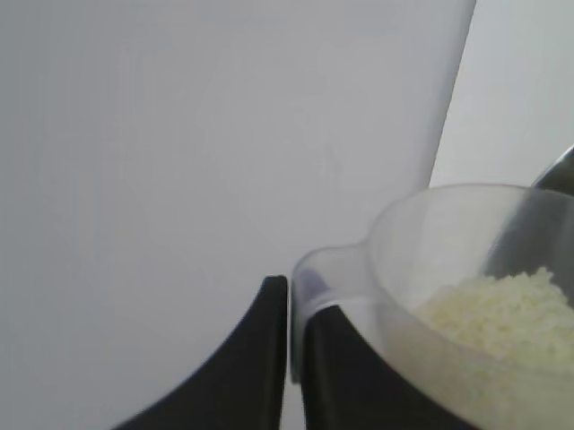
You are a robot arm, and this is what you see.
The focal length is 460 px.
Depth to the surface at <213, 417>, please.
Looks like 0.062 m.

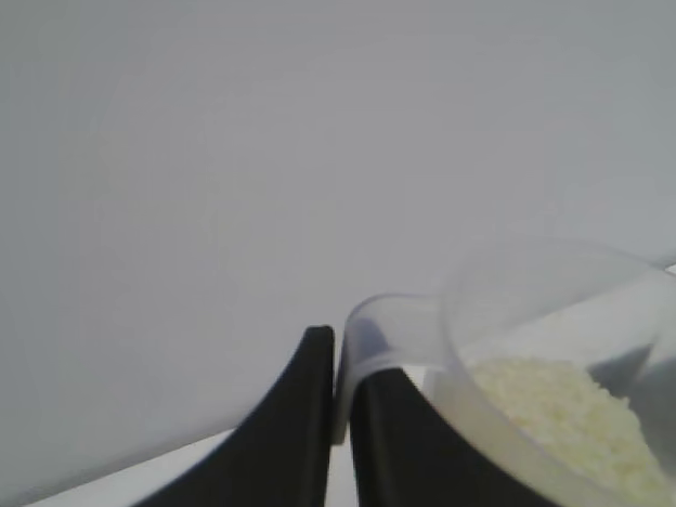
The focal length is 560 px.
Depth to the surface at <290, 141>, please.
Looks like 0.342 m.

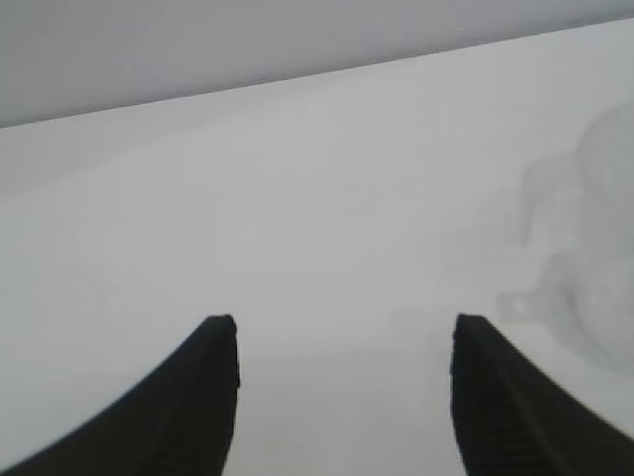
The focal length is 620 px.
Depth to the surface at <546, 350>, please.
Looks like 0.236 m.

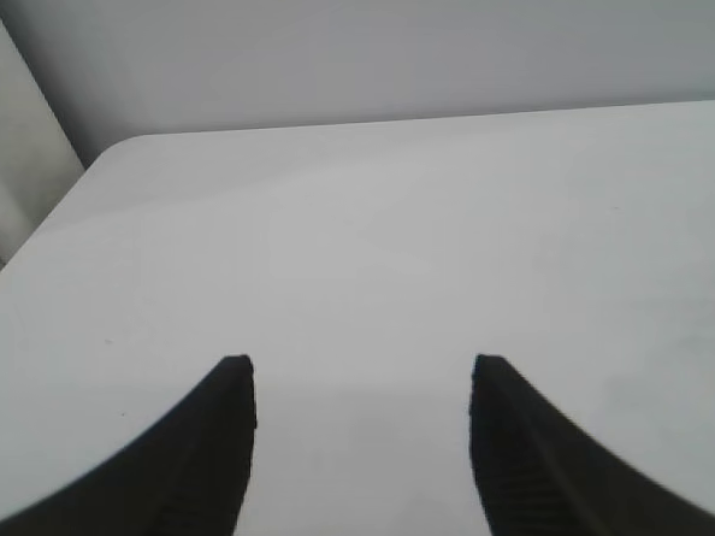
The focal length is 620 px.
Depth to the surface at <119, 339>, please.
Looks like 0.307 m.

